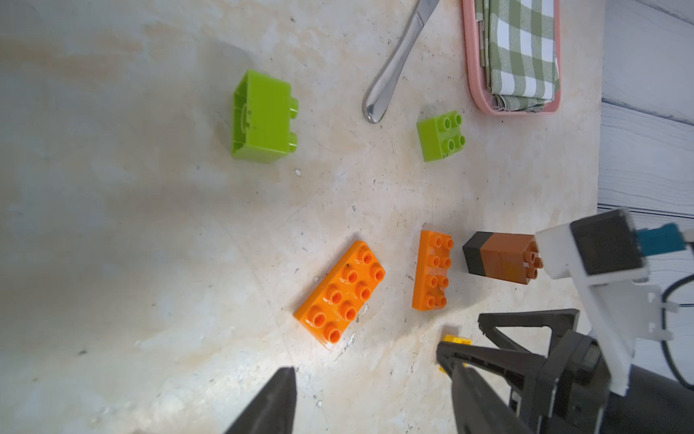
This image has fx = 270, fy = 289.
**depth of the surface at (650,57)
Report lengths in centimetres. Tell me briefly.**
Measured from the camera, the surface at (650,57) is 47.5cm away.

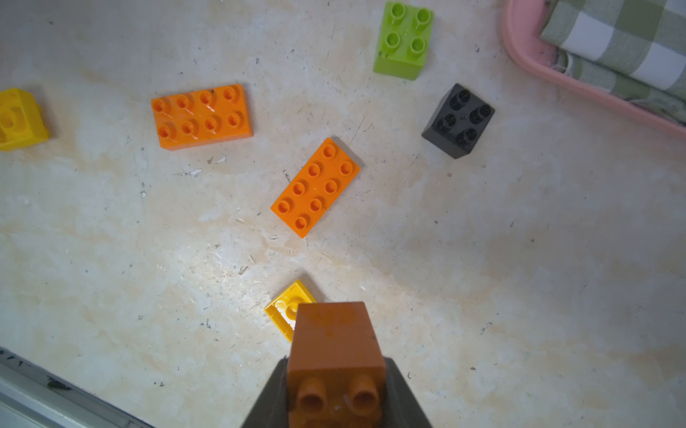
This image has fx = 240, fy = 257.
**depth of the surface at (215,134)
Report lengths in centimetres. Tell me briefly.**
Measured from the camera, the surface at (215,134) is 16.7cm away.

